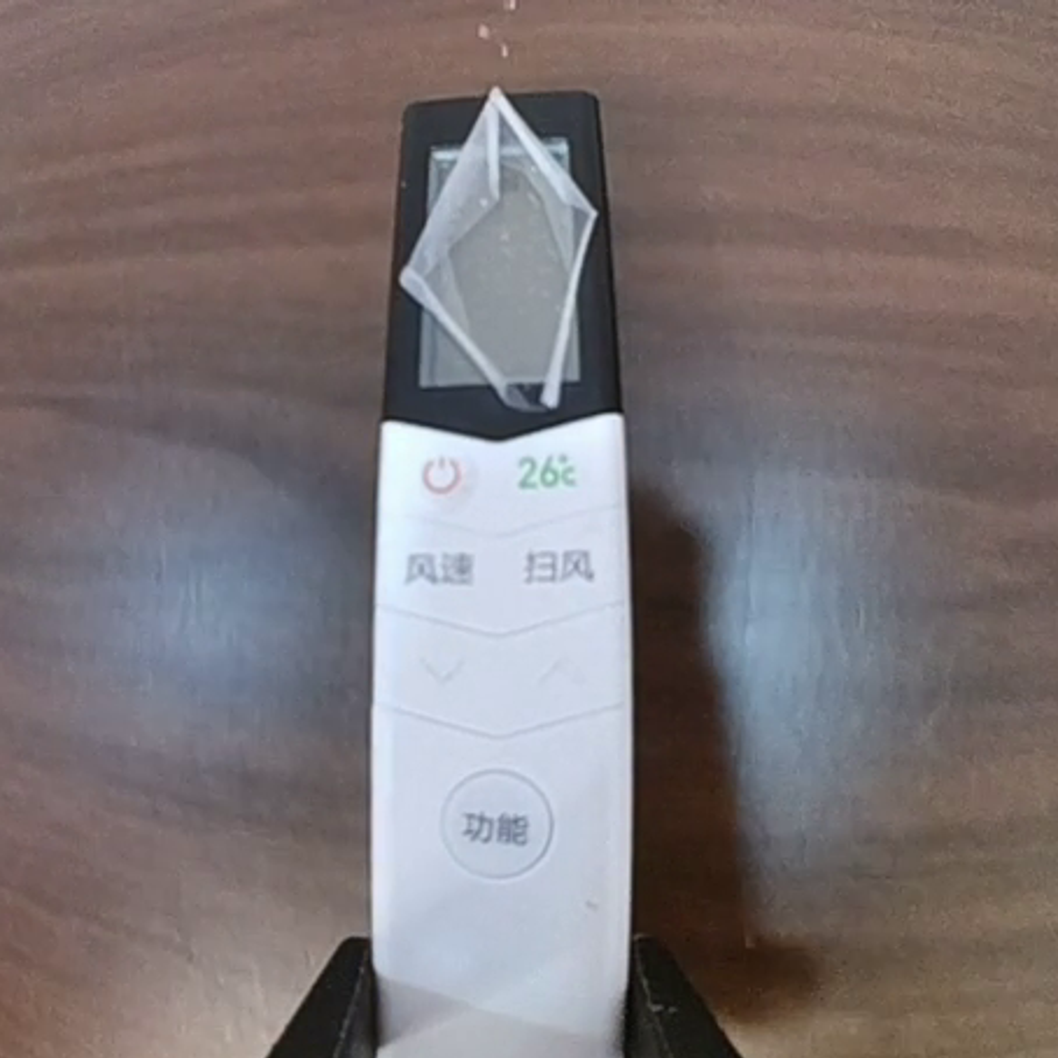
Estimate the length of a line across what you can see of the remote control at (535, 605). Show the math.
Real size ≈ 2.8 cm
Opposite edges: (376, 605), (628, 605)
Size in pixels = 628 - 376 = 252 px
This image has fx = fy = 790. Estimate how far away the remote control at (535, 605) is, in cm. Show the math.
Depth = focal length * real size / size in pixels = 790 * 2.8 / 252 = 8.8 cm
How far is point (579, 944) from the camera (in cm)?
7.9
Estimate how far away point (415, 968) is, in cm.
8.0
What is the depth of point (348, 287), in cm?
13.2
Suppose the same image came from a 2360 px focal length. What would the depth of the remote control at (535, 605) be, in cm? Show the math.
Depth = focal length * real size / size in pixels = 2360 * 2.8 / 252 = 26.2 cm
